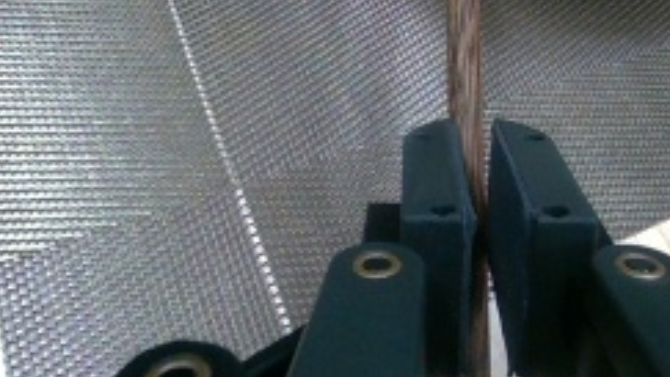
larger camera distance the point at (641, 210) or the point at (475, 359):
the point at (641, 210)
the point at (59, 50) vs the point at (89, 306) nearer:
the point at (89, 306)
the point at (643, 56) z distance from camera:
17.9 centimeters
range to the point at (621, 149):
16.5 centimeters
the point at (558, 328) depth:
7.6 centimeters
real distance the point at (641, 210) to the point at (475, 359):
10.0 centimeters
